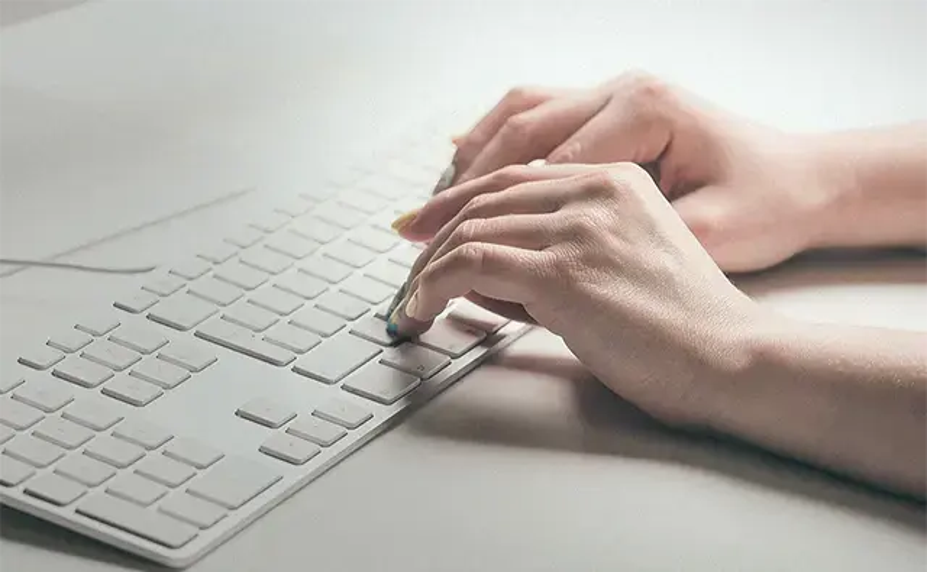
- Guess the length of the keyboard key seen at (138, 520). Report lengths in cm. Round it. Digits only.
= 3
